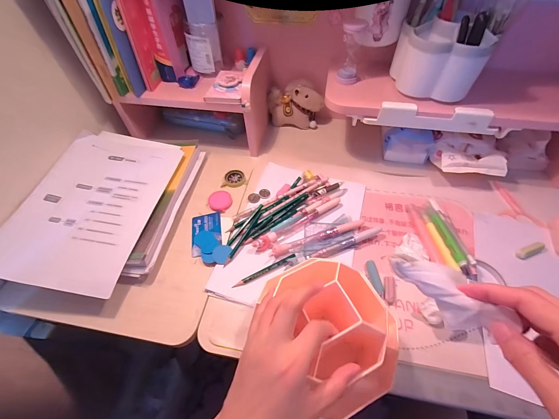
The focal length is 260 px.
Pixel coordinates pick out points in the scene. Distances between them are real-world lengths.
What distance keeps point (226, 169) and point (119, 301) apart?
32.3cm

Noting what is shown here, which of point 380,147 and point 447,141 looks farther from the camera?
point 380,147

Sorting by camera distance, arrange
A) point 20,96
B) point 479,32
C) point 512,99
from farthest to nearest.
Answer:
point 512,99 → point 20,96 → point 479,32

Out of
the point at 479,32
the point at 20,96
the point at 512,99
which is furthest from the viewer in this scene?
the point at 512,99

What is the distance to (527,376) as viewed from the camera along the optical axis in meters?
0.170

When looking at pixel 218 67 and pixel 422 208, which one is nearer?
pixel 422 208

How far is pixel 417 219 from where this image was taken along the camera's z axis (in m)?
0.469

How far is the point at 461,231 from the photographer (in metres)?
0.463

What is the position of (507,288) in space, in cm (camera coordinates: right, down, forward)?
(17.0, 5.9, 19.2)

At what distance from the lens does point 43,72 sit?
0.483 metres

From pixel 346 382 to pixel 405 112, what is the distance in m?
0.425

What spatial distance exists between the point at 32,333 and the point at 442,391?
0.660m

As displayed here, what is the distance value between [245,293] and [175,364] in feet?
2.193

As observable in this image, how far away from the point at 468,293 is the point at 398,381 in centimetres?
19.4

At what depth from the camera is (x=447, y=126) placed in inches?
17.81

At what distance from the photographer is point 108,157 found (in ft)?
1.678

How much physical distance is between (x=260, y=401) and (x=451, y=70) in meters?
0.524

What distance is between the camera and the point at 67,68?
0.483 meters

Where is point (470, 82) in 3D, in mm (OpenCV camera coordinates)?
(317, -211, 431)

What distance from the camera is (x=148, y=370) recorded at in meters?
0.842

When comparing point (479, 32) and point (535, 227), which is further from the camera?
point (535, 227)

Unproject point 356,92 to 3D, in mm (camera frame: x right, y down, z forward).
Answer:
(148, -225, 495)

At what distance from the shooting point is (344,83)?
0.504 meters
